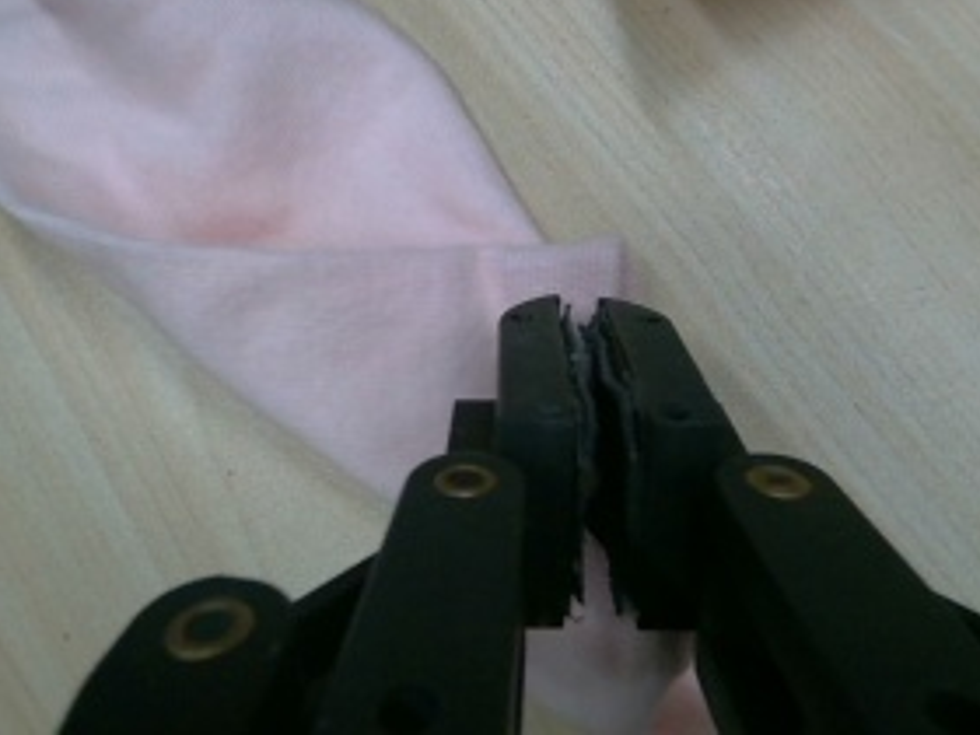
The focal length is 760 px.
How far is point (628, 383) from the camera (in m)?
0.082
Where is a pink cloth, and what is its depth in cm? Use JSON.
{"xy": [222, 134], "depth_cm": 12.7}
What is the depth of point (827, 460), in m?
0.117
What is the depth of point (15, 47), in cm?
13.3
